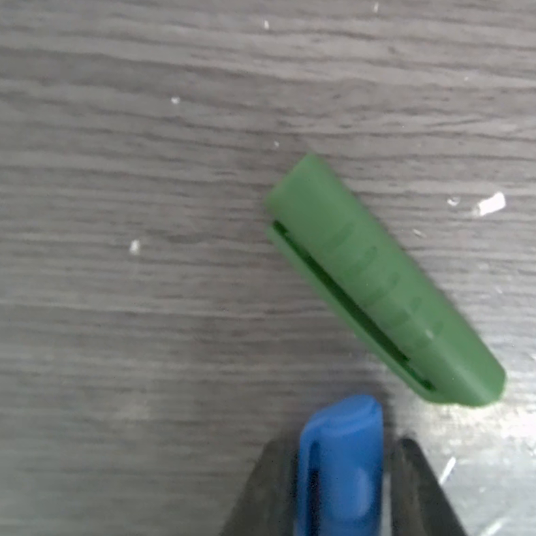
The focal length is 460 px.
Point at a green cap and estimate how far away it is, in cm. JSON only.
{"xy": [382, 285], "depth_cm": 8.3}
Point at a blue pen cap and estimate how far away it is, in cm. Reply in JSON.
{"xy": [340, 517], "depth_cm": 7.9}
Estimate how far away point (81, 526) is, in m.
0.09
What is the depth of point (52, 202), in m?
0.09
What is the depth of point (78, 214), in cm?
8.6
